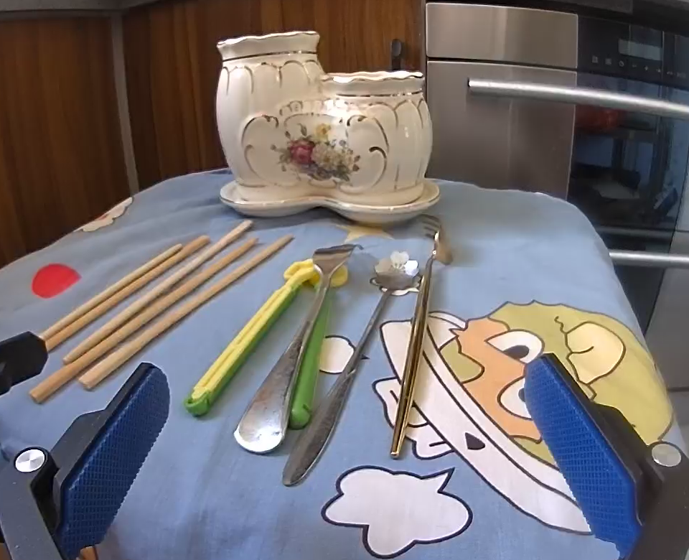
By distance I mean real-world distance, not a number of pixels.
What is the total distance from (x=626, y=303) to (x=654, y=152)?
15.91 inches

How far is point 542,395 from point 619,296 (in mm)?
181

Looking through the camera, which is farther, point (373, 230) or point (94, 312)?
point (373, 230)

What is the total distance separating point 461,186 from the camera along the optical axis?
0.414 m

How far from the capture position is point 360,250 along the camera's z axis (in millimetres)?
309

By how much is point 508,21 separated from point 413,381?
1.591 ft

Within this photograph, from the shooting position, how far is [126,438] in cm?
8.6

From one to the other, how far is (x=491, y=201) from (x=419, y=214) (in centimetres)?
7.7

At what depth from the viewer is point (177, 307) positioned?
0.797 ft

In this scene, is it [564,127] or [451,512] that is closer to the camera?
[451,512]

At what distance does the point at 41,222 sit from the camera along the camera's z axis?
49.2cm

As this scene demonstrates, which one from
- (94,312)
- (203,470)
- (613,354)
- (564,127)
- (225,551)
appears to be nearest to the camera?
(225,551)

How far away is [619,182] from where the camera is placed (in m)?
0.516

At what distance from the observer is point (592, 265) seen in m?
0.269

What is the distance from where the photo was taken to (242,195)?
0.357m

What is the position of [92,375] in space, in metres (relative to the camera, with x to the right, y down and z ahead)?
(-0.118, 0.047, 0.180)

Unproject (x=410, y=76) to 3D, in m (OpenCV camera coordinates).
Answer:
(0.048, -0.146, 0.294)

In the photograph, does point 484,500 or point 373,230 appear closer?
point 484,500

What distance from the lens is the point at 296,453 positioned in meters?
0.152

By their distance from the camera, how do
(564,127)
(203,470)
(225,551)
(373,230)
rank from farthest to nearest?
(564,127), (373,230), (203,470), (225,551)

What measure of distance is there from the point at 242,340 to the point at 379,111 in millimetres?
185

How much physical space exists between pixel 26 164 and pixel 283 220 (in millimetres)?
383

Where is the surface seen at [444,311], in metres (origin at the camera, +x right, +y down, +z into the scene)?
(0.054, 0.017, 0.236)
